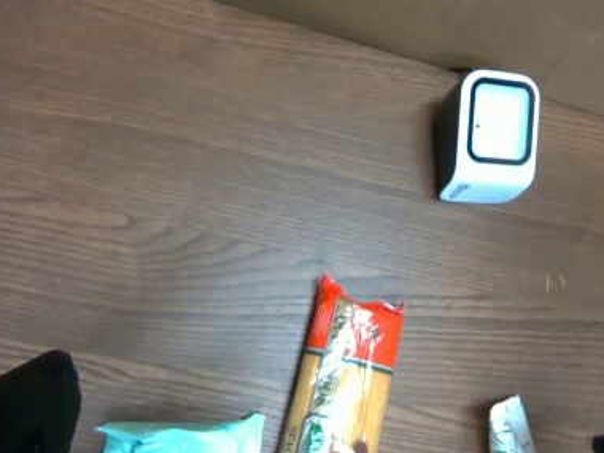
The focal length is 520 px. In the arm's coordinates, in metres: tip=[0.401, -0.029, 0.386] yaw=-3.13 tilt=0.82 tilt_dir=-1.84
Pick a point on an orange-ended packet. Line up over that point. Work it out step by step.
Orange-ended packet: at (328, 452)
Going straight down, the gripper lands at: (217, 371)
Gap right in the picture ≈ 0.093 m
Gap up in the picture ≈ -0.063 m
Picture right, in the arm's axes = (cos(yaw), sin(yaw)) = (cos(-3.13), sin(-3.13)) = (-1.000, -0.012)
Picture up, in the arm's axes = (-sin(yaw), cos(yaw)) = (0.012, -1.000)
Move = gap right * picture right + gap up * picture up = 0.093 * (-1.000, -0.012) + (-0.063) * (0.012, -1.000) = (-0.094, 0.062) m
Target = tip + move = (0.401, -0.029) + (-0.094, 0.062) = (0.307, 0.033) m
Length of the move = sqrt((-0.094)^2 + 0.062^2) = 0.113 m
Lined up to begin with (within 0.02 m)? 0.113 >= 0.02, so no
